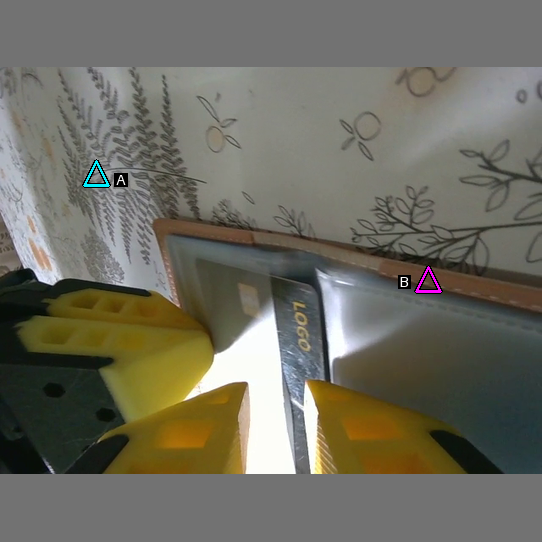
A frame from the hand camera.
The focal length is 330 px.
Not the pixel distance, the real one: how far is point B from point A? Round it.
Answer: Somewhere around 7 inches.
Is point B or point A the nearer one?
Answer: Point B is closest.
